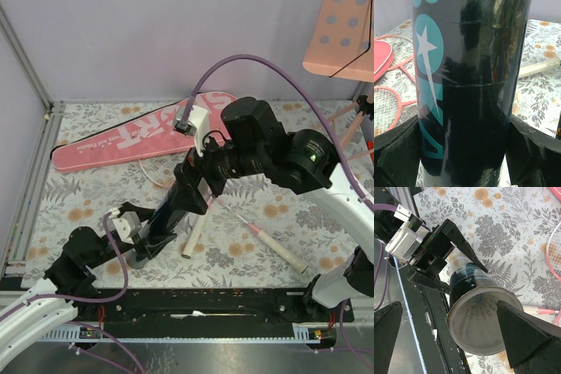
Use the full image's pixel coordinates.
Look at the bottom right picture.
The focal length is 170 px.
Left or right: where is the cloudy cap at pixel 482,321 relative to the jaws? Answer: right
